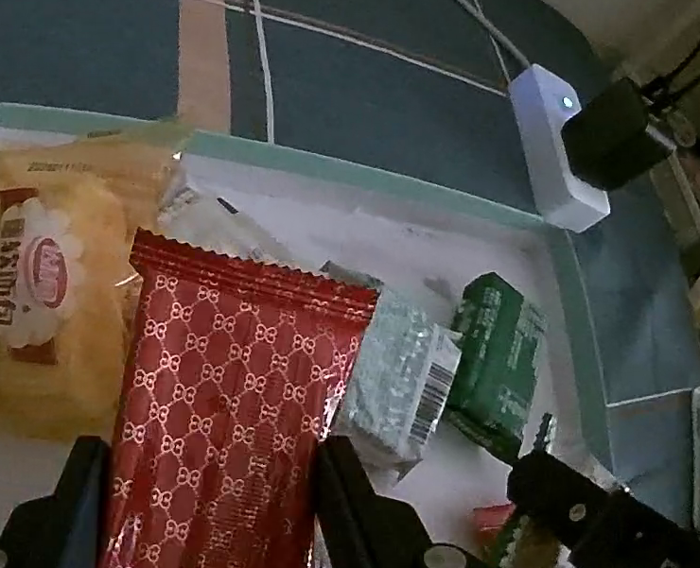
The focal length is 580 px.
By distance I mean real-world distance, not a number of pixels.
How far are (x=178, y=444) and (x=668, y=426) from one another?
378 millimetres

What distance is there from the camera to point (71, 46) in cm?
23.4

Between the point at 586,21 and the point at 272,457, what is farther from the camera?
the point at 586,21

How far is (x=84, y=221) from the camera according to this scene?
0.15 m

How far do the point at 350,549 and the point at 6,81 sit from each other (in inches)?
9.21

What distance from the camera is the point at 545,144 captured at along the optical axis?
36.7 cm

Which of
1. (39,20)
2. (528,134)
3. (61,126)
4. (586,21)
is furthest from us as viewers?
(586,21)

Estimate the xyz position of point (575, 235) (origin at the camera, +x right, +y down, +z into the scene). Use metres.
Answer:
(0.156, -0.033, 0.376)

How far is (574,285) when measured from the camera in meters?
0.31

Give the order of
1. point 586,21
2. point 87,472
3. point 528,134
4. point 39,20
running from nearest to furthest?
point 87,472, point 39,20, point 528,134, point 586,21

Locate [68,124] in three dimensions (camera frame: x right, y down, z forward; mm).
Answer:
(-103, -62, 193)

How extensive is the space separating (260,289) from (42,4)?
223 millimetres

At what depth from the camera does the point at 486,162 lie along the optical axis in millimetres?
353

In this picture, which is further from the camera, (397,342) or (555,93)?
(555,93)

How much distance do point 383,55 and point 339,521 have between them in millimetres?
311

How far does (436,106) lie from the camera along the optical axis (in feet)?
1.15

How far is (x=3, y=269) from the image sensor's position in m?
0.14

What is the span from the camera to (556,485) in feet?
0.52

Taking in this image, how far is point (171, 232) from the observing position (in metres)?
0.20

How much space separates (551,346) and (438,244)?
8.9 cm

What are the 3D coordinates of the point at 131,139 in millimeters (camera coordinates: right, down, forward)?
(-68, -47, 170)

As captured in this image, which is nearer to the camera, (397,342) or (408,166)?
(397,342)

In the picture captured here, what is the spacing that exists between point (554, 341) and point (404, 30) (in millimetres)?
222
